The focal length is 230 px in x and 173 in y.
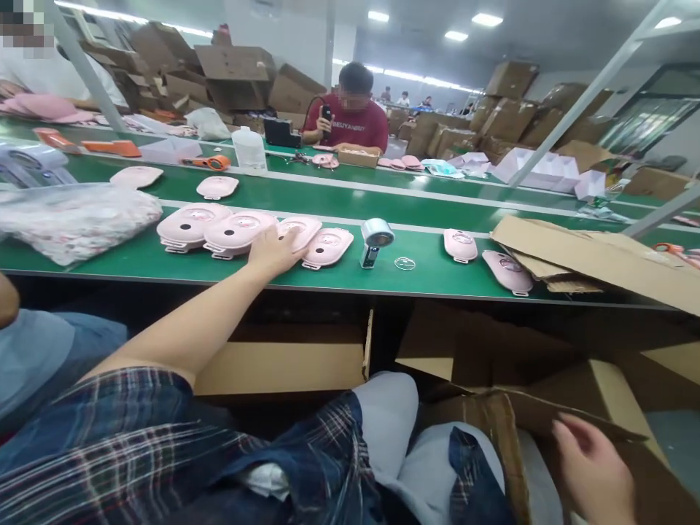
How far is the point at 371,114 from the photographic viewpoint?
4.464 feet

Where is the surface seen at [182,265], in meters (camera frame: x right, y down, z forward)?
(-0.338, 0.007, 0.497)

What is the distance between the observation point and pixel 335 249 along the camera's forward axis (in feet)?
1.721

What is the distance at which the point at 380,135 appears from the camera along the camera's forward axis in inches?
57.69

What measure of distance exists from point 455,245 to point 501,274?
14.8 centimetres

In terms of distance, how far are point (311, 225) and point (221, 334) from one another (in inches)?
13.56

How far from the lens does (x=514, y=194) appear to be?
133.3cm

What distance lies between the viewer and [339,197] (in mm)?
1515

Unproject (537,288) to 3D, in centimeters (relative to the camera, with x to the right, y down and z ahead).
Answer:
(46.1, 8.5, 51.9)

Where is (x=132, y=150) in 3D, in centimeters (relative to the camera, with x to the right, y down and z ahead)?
(-74.4, -51.0, 84.5)

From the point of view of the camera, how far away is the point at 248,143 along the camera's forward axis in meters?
0.781

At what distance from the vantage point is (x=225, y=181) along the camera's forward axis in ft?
2.483

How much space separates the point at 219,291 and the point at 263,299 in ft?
1.536

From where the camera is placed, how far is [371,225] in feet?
1.463

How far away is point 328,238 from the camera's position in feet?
1.803

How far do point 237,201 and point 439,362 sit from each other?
3.159 ft

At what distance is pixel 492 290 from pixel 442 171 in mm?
1121
